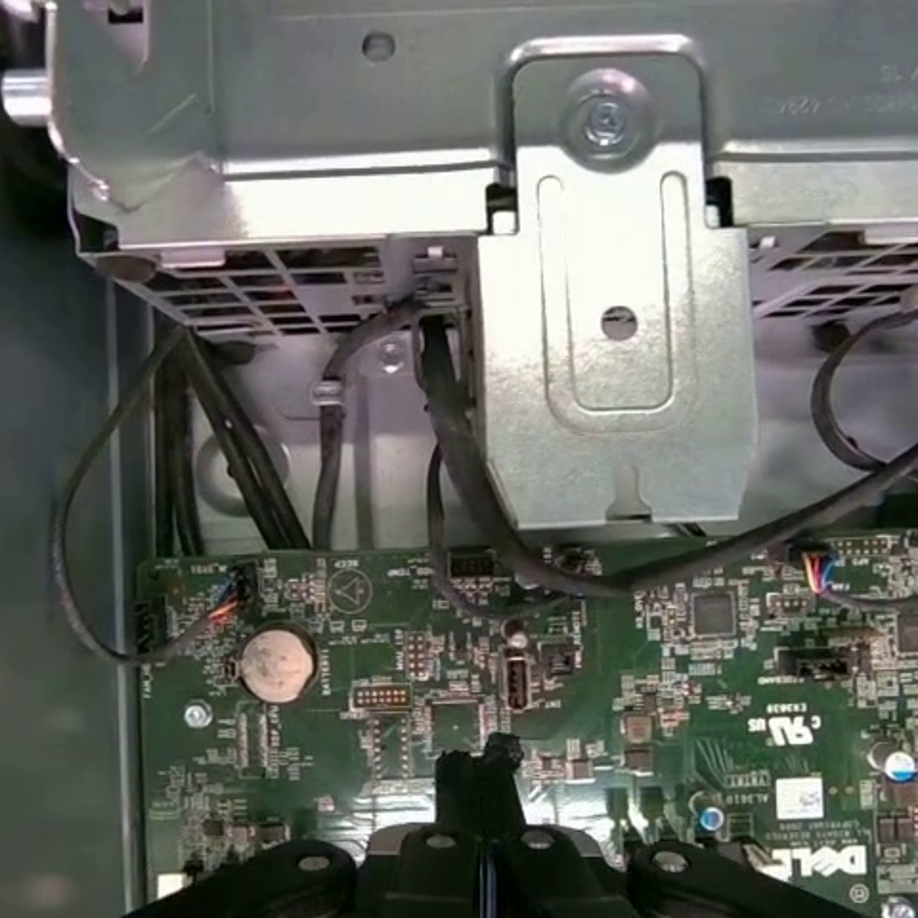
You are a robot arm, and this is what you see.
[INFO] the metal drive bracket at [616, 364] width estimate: 4.8 centimetres.
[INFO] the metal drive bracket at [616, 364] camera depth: 13.5 centimetres.
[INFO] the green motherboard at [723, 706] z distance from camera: 21.6 centimetres.
